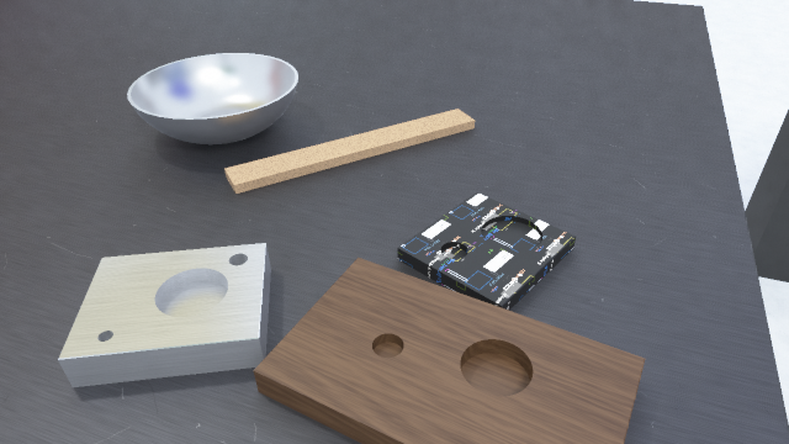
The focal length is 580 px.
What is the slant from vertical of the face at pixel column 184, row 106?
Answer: about 53 degrees
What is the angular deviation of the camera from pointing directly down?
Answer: about 54 degrees
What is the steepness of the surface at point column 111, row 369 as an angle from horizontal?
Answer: about 90 degrees
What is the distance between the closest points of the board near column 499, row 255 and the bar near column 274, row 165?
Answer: about 11.0 centimeters
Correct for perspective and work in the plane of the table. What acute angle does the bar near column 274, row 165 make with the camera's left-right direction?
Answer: about 28 degrees
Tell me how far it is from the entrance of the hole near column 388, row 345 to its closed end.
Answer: about 0.7 centimeters
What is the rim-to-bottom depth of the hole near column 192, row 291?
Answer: about 1.1 centimeters
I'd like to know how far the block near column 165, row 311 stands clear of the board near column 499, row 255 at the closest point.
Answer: about 9.0 centimeters
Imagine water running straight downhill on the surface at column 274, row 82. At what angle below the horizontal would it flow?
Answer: about 55 degrees
